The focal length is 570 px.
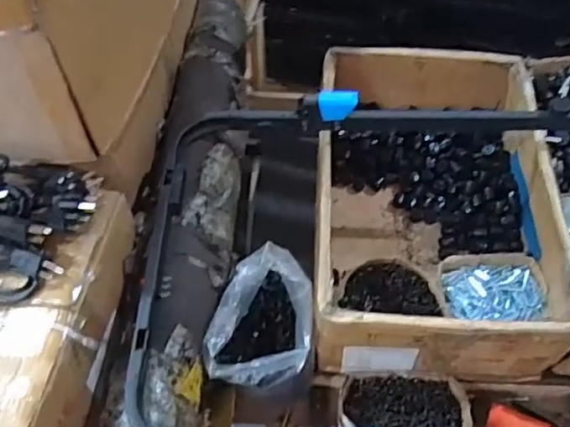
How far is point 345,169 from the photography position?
1.04 metres

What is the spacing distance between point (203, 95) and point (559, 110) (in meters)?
0.54

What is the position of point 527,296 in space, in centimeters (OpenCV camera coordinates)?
(35.4, 12.1, 82.1)

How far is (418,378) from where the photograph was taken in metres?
0.81

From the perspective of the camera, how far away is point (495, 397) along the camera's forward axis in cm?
85.5

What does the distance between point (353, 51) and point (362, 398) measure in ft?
1.94

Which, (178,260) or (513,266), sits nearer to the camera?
(178,260)

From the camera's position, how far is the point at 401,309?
32.93 inches

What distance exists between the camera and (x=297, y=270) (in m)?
0.79

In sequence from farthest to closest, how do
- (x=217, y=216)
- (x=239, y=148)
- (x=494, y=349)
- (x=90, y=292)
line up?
(x=239, y=148)
(x=217, y=216)
(x=494, y=349)
(x=90, y=292)

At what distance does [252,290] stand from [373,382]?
0.22 m

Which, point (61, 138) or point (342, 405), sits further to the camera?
point (342, 405)

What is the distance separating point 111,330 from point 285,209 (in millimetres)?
438

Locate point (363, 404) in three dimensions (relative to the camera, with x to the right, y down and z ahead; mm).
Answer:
(111, 268, 793)

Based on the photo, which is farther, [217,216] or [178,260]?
[217,216]

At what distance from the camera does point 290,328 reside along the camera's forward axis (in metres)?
0.81

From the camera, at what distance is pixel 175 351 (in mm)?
684

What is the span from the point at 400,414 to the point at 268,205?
0.46 m

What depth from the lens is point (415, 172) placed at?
1.01 m

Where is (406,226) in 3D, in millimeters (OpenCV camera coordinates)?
(213, 22, 996)

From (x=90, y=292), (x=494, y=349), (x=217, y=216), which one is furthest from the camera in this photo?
(x=217, y=216)

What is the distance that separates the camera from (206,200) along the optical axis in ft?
2.65

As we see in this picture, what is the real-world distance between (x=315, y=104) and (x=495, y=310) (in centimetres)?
39.8
